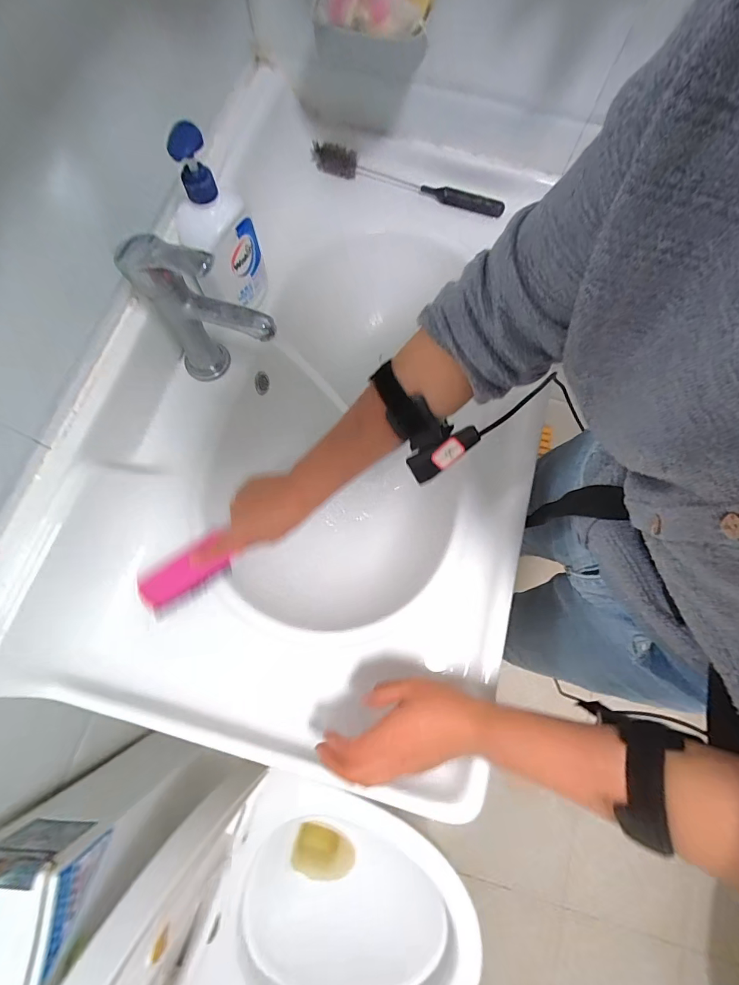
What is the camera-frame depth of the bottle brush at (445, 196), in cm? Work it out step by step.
Edge pixels: (311, 152), (502, 215)
Actual size parallel to the image plane ~ 30.4 cm
Size in the image = sqrt((502 - 311)**2 + (215 - 152)**2) = 201 px
Focal length ~ 410 px
Depth = focal length * actual size / size in the image = 410 * 30.4 / 201 = 62.0 cm
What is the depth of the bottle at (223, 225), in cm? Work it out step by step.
Edge pixels: (170, 130), (259, 309)
Actual size parallel to the image plane ~ 22.5 cm
Size in the image = sqrt((259 - 170)**2 + (309 - 130)**2) = 200 px
Depth = focal length * actual size / size in the image = 410 * 22.5 / 200 = 46.1 cm
